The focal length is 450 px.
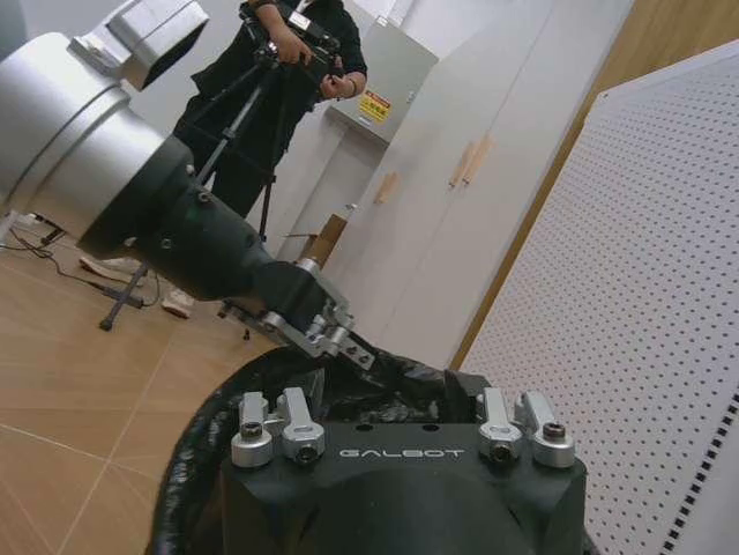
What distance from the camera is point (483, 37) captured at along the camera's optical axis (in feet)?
6.46

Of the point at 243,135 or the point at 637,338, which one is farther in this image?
the point at 243,135

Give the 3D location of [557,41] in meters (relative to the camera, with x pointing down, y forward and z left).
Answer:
(-0.704, 1.313, -0.567)

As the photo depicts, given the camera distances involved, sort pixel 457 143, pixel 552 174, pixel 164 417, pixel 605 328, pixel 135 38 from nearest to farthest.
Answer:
pixel 135 38 < pixel 605 328 < pixel 164 417 < pixel 552 174 < pixel 457 143

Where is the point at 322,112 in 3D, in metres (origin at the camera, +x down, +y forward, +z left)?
(-1.125, 3.015, 0.274)

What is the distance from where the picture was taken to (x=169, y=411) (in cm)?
92.3

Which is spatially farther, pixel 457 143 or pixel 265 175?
pixel 265 175

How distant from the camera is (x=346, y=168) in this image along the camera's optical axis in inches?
119.96

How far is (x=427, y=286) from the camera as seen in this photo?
1284 mm

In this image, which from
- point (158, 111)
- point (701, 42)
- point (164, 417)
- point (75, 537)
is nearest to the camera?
point (75, 537)

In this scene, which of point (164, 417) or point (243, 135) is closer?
point (164, 417)

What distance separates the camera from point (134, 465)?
2.242ft

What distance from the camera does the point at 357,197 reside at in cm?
307.1

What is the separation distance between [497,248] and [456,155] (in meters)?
0.63

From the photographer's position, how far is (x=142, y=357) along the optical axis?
113.4 centimetres

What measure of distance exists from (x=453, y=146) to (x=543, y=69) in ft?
1.35

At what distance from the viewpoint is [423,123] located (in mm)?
2161

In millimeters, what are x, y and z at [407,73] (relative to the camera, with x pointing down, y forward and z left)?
(-1341, 2908, -280)

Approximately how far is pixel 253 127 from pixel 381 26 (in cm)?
158.8

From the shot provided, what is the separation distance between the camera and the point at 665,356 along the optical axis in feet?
1.94

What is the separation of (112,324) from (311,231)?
186.1 cm

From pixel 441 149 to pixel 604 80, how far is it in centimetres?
73.7

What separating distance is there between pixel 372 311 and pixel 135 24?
4.527 feet
